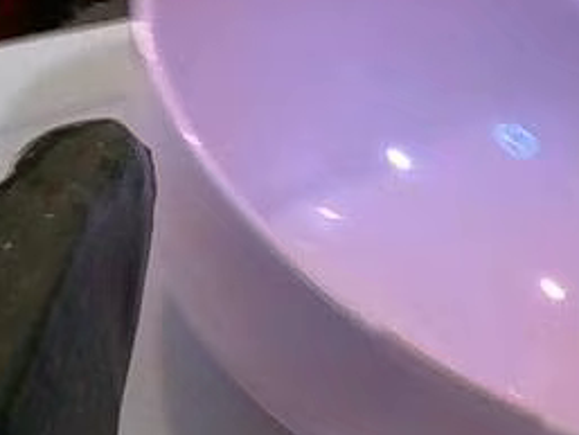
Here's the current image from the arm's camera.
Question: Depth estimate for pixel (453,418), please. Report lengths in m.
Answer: about 0.112 meters

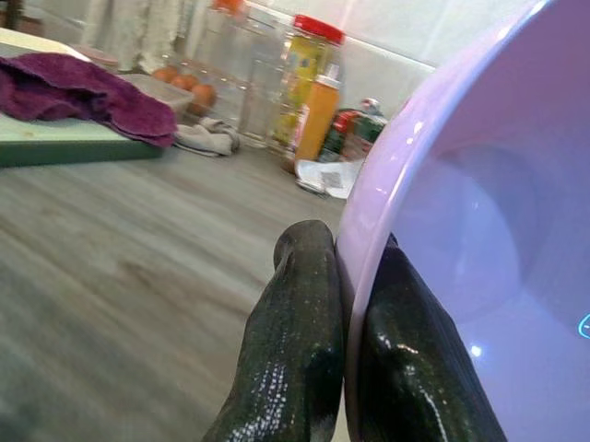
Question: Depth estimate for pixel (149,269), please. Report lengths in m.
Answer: about 0.283 meters

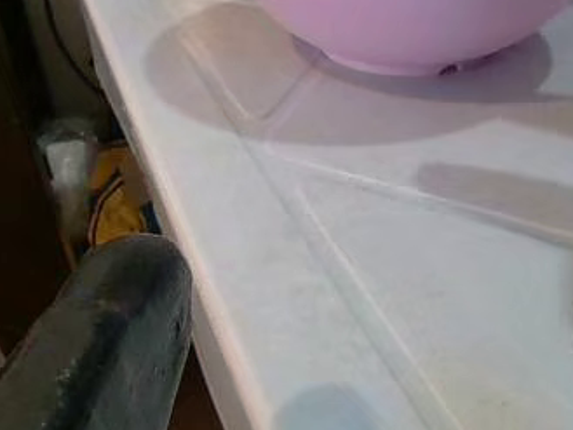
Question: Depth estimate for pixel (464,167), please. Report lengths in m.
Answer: about 0.193 meters

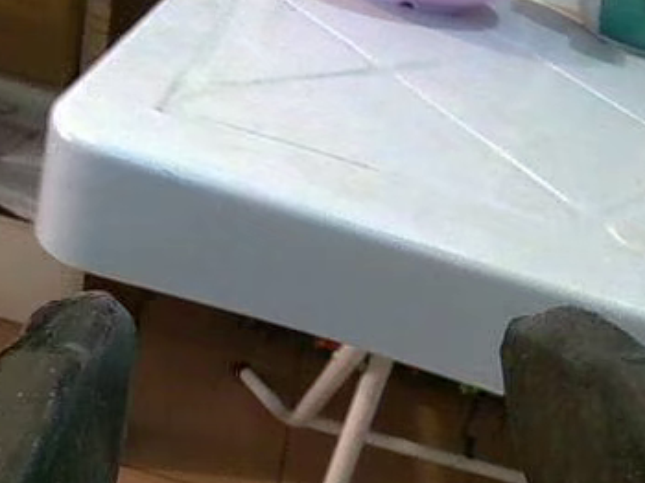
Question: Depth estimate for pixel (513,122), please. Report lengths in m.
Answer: about 0.295 meters

